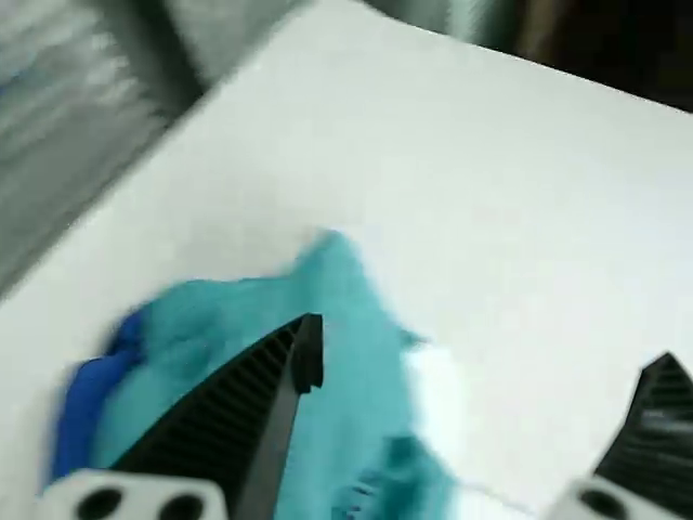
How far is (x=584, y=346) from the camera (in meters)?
0.332

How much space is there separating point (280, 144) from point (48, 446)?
30.0 cm

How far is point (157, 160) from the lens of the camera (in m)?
0.460

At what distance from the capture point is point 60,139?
0.601 m

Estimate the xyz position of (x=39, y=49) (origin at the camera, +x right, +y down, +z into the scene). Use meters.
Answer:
(-0.334, -0.229, 0.532)

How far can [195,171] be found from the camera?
0.449 m

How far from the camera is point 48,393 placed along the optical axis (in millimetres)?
368

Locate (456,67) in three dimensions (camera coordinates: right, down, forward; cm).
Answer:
(10.5, -18.3, 46.8)

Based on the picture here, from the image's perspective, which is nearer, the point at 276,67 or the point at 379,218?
the point at 379,218

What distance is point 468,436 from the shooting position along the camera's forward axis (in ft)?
1.038

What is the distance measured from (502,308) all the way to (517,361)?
3.9cm

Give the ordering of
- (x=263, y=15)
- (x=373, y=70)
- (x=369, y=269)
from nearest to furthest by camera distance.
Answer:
1. (x=369, y=269)
2. (x=373, y=70)
3. (x=263, y=15)

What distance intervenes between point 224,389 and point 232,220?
33.0 centimetres

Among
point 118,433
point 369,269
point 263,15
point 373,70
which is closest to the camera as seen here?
point 118,433

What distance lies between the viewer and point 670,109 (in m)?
0.412

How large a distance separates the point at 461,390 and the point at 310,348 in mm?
234

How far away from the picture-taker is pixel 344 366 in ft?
0.882

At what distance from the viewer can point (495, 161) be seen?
1.347 feet

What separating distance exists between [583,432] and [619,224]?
0.520 ft

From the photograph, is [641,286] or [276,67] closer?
[641,286]

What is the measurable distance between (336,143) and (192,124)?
0.483ft

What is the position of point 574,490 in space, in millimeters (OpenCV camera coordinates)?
(33, 34, 72)

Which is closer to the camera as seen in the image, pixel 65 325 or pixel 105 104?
pixel 65 325
